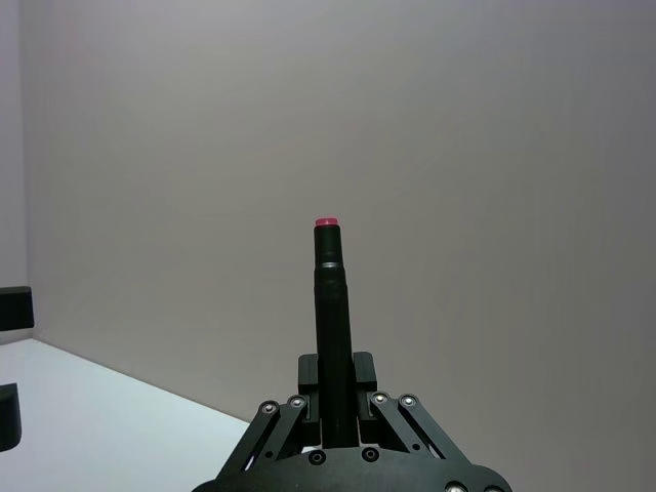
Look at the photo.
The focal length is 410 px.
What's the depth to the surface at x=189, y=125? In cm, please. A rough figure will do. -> Close to 53 cm.
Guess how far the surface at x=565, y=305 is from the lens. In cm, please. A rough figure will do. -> The depth is 35 cm.
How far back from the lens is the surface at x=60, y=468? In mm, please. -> Maybe 442 mm.
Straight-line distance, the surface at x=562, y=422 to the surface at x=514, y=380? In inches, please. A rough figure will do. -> Looks like 2 in.
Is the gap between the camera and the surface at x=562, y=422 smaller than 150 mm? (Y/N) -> N
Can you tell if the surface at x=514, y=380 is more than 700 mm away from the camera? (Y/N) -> N
